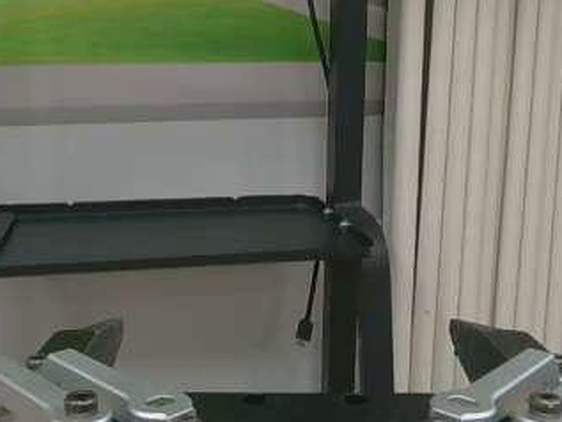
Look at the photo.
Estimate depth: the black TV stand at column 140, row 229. 85.5 cm
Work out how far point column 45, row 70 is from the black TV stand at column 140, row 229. 28.0 cm
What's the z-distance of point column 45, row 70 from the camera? 94.0 cm
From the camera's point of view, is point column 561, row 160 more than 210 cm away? no
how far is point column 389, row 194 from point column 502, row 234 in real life 17.8 cm
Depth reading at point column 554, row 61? 98.7 cm
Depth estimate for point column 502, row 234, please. 103.4 cm
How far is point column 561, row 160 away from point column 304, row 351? 49.9 cm
